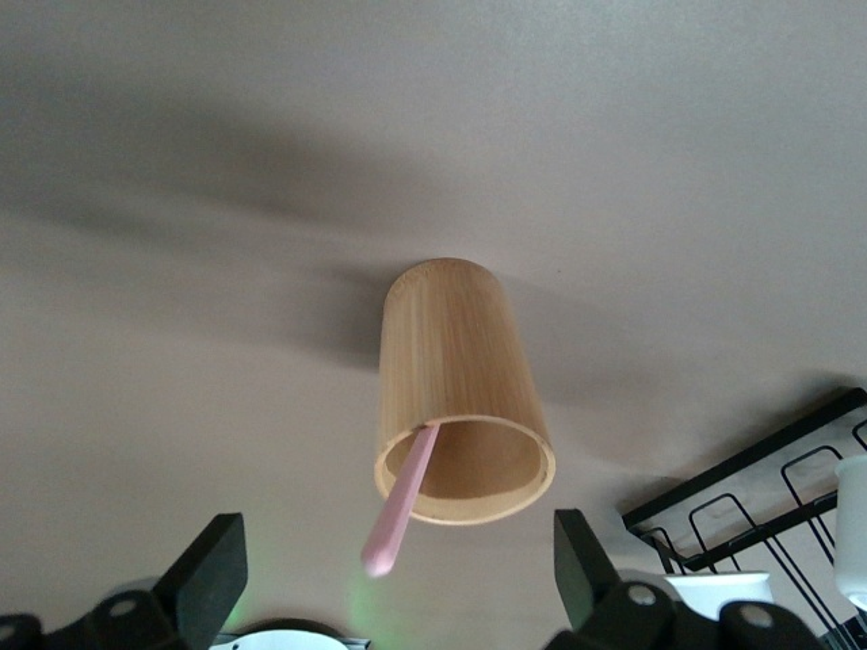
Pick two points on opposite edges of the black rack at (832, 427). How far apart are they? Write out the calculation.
Physical span ≈ 18.4 cm
Edges: (622, 517), (822, 517)
Span in pixels = 822 − 622 = 200 px
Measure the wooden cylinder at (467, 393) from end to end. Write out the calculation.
Physical span ≈ 14.2 cm
Edges: (462, 525), (473, 263)
Span in pixels = √((473 − 462)² + (525 − 263)²) = 262 px
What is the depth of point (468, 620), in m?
0.609
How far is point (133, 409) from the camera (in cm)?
36.9
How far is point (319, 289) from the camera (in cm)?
31.6
